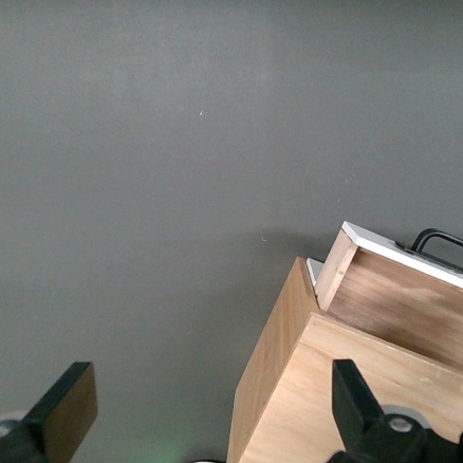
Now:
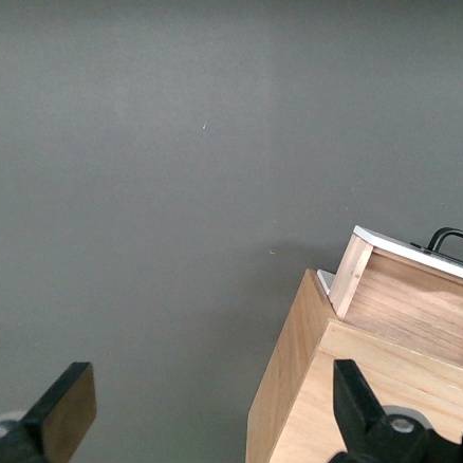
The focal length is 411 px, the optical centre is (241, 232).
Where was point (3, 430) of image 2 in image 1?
on the gripper
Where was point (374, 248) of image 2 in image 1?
[359, 248]
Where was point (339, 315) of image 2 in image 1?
[323, 308]
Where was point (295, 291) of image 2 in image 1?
[285, 277]
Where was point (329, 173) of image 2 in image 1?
[323, 165]
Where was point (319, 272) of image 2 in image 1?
[309, 261]
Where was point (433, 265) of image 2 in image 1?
[414, 267]
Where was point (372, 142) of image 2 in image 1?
[367, 135]
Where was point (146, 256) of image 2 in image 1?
[141, 238]
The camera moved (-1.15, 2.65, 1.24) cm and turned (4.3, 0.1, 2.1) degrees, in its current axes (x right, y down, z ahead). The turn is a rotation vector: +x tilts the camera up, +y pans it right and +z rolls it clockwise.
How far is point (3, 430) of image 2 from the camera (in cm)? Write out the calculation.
In image 1: it moves with the camera, so can't triangulate
Depth ≈ 10.6 cm
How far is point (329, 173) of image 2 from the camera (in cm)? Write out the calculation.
In image 1: (323, 165)
Lens distortion: small
With the camera's turn undone = (323, 165) rotated by (-4.3, -0.1, -2.1) degrees = (320, 193)
Shift in y = 193 - 173 = 20 px
Pixels from centre = 193 - 232 = -39 px
Depth = (focal length * move down - pixels from centre * move ahead) / shift = (411 * 2.65 - (-39) * 1.24) / 20 = (1089.15 - (-48.36)) / 20 = 1137.51 / 20 = 56.9 cm
